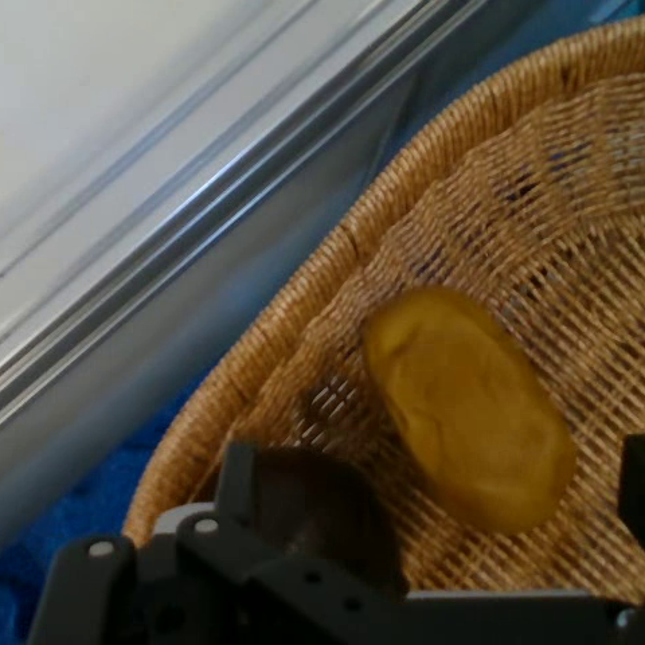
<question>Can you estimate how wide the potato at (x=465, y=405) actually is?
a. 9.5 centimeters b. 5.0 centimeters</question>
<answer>b</answer>
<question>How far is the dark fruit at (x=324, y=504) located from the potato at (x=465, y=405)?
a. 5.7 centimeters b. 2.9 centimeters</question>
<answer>a</answer>
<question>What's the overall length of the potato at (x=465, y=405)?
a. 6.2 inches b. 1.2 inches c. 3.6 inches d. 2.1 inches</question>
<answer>c</answer>
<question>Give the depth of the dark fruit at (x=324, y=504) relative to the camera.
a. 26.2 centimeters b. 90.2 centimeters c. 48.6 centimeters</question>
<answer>a</answer>
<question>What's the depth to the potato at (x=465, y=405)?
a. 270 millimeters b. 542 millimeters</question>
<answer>a</answer>
